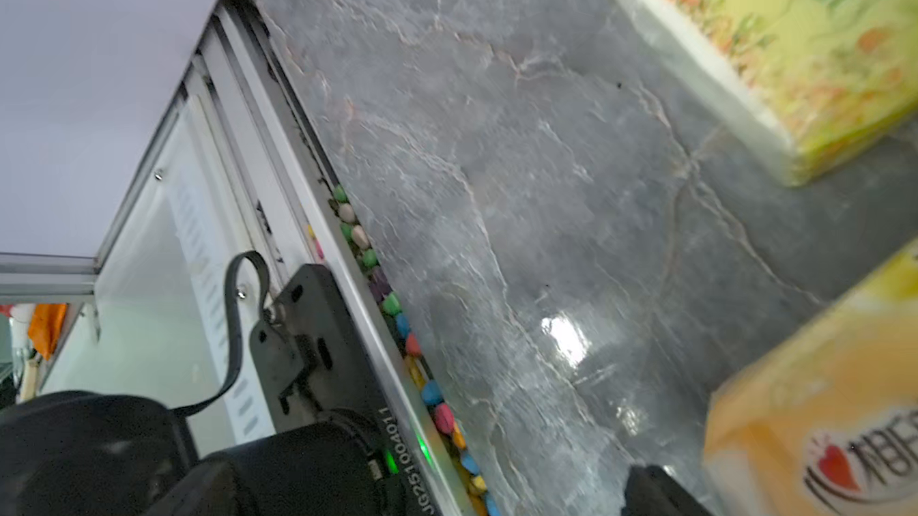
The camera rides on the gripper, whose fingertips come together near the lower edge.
From the hand's current position, the orange box at 900,476 is to the right.
Aiming the end effector at the orange box at 900,476 requires, in the camera image, a move up.
